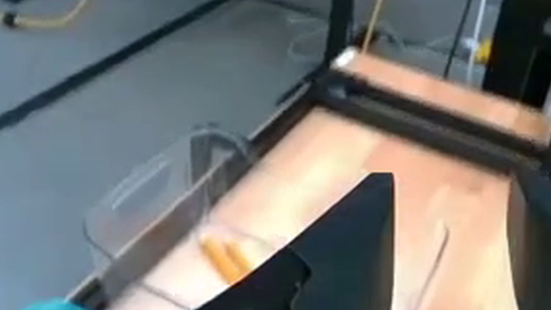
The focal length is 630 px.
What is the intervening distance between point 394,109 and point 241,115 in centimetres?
152.4

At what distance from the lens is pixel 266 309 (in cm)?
6.4

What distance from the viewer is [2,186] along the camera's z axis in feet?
6.47

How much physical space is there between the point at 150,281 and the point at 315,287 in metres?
0.55

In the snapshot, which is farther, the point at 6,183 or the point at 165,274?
the point at 6,183

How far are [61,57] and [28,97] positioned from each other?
293mm

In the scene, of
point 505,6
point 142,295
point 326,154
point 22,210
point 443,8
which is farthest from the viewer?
point 443,8

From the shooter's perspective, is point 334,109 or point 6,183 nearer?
point 334,109

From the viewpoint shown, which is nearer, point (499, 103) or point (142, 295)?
point (142, 295)

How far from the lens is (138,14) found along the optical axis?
9.511 ft

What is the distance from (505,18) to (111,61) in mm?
1857

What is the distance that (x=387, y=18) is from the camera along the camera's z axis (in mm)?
2907

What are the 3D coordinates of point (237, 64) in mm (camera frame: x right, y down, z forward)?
(-144, -368, 2606)

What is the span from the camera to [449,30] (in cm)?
285.9

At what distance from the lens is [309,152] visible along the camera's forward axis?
75.8cm

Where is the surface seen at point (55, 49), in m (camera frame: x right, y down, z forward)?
(-0.834, -0.416, 2.600)

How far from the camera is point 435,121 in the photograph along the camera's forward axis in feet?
2.65

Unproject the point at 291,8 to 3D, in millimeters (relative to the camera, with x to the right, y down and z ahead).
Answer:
(85, -718, 3077)

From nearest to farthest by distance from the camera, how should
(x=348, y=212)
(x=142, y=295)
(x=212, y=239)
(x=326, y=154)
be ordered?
(x=348, y=212)
(x=142, y=295)
(x=212, y=239)
(x=326, y=154)

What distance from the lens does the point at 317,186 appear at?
70.7cm

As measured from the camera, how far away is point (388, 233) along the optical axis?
93 millimetres

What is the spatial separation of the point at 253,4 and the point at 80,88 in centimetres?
101.6

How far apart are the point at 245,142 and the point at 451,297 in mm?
278
